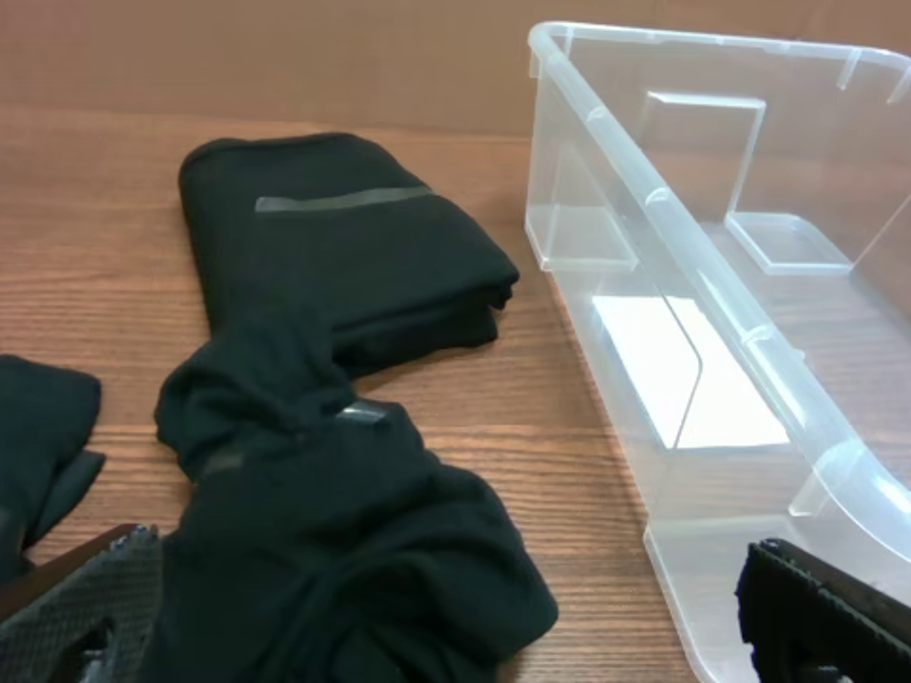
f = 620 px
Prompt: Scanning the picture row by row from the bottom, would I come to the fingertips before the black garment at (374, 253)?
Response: Yes

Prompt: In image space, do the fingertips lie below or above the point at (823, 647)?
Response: Above

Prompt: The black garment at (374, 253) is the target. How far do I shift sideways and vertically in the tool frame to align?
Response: Left 45 millimetres / down 31 millimetres

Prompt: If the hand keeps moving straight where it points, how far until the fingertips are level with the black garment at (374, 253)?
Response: ~253 millimetres

